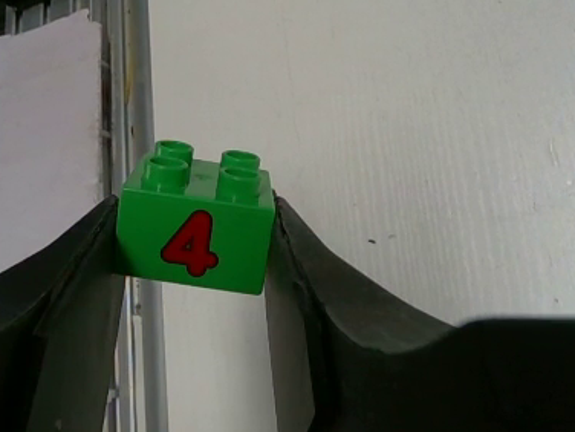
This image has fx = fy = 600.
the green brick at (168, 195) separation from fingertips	2.9 cm
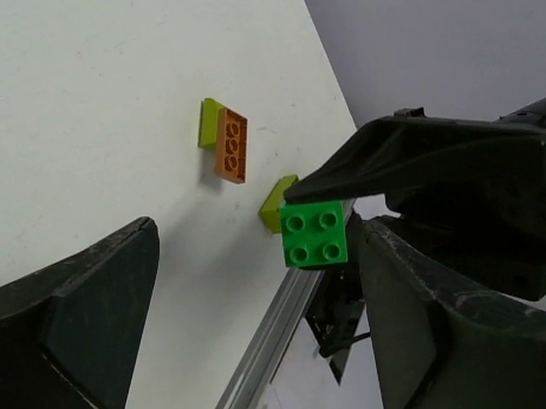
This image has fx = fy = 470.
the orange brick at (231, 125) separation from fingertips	28.3 cm
